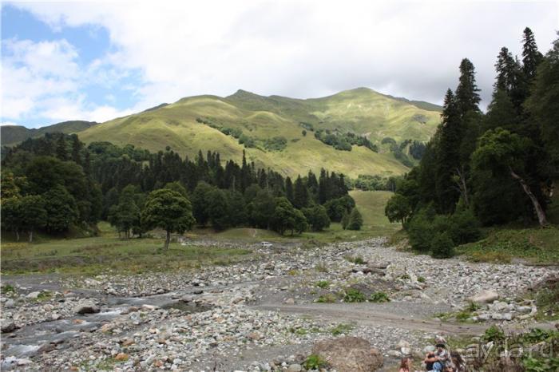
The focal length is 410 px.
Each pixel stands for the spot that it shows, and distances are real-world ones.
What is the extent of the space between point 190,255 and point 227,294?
28.7 m

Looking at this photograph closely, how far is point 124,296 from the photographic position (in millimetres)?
34031

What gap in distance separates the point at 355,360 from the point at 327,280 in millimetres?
18816

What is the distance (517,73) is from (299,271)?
41.2 meters

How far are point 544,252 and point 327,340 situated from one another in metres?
28.1

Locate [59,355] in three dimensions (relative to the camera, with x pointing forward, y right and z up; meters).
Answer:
(17.56, -9.47, -7.30)

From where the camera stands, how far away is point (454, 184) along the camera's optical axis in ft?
218

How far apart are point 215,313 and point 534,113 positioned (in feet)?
123

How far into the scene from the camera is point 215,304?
28562mm

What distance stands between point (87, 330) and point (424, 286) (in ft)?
70.9

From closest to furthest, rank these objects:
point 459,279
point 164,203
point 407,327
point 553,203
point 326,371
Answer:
point 326,371 → point 407,327 → point 459,279 → point 553,203 → point 164,203

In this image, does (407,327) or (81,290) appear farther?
(81,290)

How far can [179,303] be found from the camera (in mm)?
29984

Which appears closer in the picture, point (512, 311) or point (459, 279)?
point (512, 311)

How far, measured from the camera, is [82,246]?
212ft

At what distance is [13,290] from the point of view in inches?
1292

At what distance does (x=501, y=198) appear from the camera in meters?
48.2

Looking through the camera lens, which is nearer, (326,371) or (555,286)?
(326,371)

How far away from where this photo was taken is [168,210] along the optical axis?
65000 millimetres

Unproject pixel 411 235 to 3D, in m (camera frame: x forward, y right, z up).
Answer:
(55.38, 17.93, -6.77)

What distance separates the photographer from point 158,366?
1496 cm

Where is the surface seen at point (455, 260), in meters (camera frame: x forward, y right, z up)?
(39.91, 17.22, -7.30)

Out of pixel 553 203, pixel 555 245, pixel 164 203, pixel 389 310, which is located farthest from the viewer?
pixel 164 203
